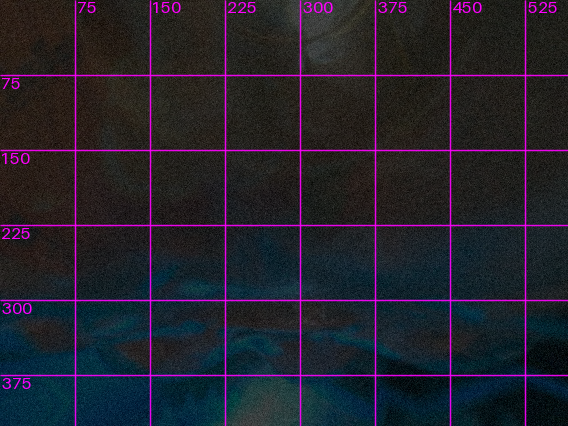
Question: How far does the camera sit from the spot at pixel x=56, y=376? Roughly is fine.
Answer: Approx. 0.59 m.

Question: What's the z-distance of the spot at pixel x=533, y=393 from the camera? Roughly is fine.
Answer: Approx. 0.46 m.

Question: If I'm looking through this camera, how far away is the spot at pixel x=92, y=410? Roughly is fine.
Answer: Approx. 0.53 m.

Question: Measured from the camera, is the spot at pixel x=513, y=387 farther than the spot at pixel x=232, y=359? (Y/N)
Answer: N.

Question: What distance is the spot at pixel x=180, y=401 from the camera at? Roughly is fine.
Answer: Approx. 0.52 m.

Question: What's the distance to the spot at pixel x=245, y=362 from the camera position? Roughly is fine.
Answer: Approx. 0.56 m.

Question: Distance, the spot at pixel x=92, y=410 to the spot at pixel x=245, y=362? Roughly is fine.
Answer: Approx. 0.25 m.

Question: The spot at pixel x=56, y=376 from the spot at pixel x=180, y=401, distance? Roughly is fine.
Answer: Approx. 0.24 m.

